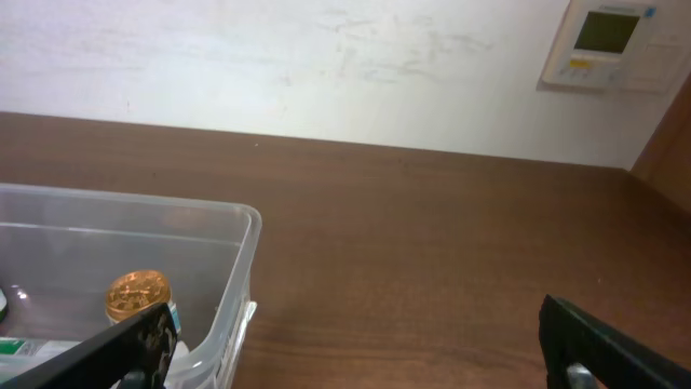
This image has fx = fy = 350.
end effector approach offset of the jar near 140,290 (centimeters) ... 11.6
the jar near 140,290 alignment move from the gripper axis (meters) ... 0.138 to the left, 0.088 down
